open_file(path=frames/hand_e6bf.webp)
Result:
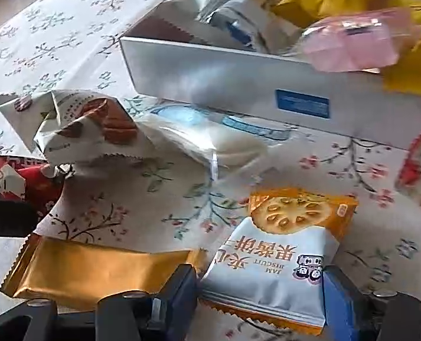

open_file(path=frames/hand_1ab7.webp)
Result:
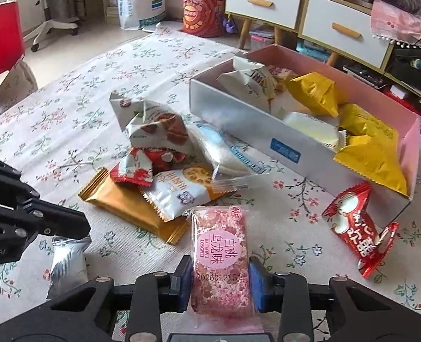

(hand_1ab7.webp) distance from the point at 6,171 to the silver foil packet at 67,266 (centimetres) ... 8.2
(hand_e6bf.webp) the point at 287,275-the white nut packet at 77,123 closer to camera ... point at 287,275
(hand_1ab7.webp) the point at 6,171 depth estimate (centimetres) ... 14.5
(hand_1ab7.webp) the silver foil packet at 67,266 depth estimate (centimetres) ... 15.9
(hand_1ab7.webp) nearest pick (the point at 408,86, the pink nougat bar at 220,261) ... pink nougat bar at 220,261
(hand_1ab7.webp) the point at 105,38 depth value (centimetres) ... 147.9
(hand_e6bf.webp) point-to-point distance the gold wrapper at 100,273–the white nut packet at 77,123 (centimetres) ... 8.4
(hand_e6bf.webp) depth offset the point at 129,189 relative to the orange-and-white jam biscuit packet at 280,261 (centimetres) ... 10.4
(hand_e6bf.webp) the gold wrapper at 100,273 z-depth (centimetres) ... 18.3
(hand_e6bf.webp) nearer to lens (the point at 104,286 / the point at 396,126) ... point at 104,286
